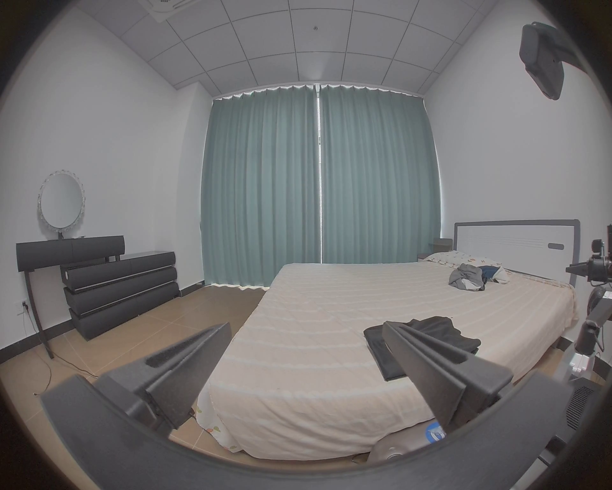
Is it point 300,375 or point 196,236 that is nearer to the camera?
point 300,375

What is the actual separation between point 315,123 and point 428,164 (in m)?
1.65

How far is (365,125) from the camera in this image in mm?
1842

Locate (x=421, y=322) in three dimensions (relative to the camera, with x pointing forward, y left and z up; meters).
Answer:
(0.470, -0.403, -0.267)

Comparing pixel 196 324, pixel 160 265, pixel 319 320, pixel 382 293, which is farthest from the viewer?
pixel 160 265

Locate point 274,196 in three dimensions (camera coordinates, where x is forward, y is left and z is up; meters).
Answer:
(2.007, 0.390, 0.614)

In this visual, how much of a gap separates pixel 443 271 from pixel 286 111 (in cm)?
262.4

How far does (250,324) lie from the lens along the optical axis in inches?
19.97

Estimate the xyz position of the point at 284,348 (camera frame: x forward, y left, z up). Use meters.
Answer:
(0.402, 0.056, -0.279)

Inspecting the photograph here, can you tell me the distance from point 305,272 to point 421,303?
0.89 meters

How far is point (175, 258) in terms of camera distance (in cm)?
164.8

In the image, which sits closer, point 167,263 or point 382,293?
point 382,293

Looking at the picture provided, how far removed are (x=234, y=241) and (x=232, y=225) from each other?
0.698 ft

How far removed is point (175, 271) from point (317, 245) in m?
1.75

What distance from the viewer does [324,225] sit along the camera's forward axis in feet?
6.55

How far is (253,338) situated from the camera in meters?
0.44

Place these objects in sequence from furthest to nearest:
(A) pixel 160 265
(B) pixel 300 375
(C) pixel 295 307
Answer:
1. (A) pixel 160 265
2. (C) pixel 295 307
3. (B) pixel 300 375

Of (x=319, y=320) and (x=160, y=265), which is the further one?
(x=160, y=265)

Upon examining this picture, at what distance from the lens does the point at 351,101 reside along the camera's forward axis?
181.6cm

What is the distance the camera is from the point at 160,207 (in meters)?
1.59

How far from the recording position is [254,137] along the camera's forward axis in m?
1.95

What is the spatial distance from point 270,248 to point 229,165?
4.177ft

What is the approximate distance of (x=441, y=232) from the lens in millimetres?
1887
